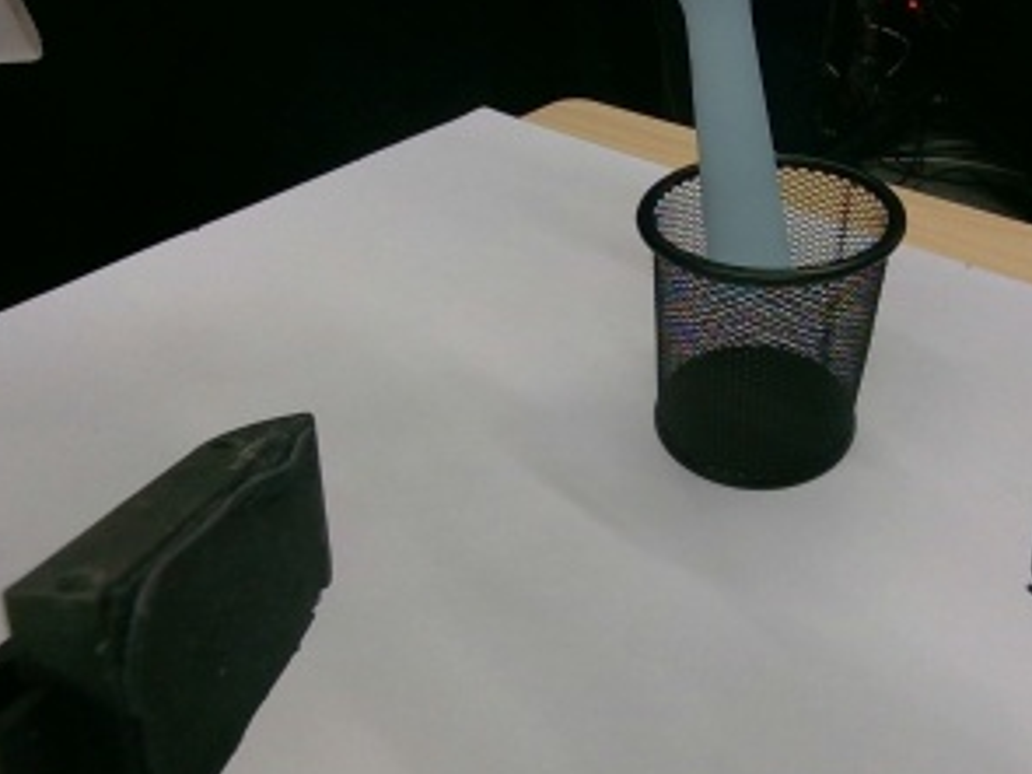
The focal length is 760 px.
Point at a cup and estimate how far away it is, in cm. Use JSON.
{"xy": [764, 330], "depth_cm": 24.6}
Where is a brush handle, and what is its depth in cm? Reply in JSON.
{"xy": [743, 222], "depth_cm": 27.2}
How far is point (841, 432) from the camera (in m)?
0.293
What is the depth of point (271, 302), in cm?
42.1
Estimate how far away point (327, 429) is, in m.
0.339
